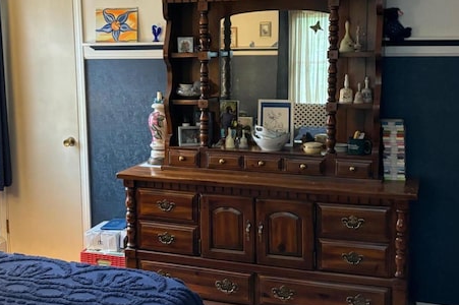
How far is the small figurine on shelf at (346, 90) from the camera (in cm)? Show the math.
Endpoints: (347, 74), (345, 103)
Real size ~ 16.3 cm
Size in pixels = sqrt((347 - 345)**2 + (103 - 74)**2) = 29 px
Focal length ~ 620 px
Depth = focal length * real size / size in pixels = 620 * 16.3 / 29 = 348.5 cm
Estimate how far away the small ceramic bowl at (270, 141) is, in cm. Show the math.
Endpoints: (252, 135), (287, 141)
Real size ~ 20.2 cm
Size in pixels = sqrt((287 - 252)**2 + (141 - 135)**2) = 36 px
Depth = focal length * real size / size in pixels = 620 * 20.2 / 36 = 347.9 cm
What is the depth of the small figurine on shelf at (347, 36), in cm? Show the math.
Endpoints: (347, 20), (347, 52)
Real size ~ 17.7 cm
Size in pixels = 52 - 20 = 32 px
Depth = focal length * real size / size in pixels = 620 * 17.7 / 32 = 342.9 cm
